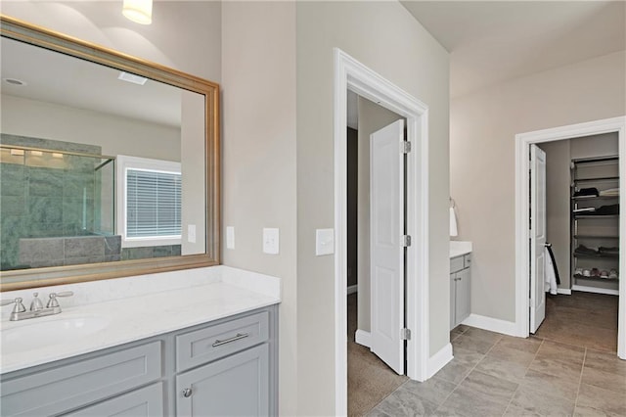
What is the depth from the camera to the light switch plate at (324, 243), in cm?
164.4
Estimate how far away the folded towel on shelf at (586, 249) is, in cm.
513.3
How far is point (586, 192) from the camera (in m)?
4.99
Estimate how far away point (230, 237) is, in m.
1.95
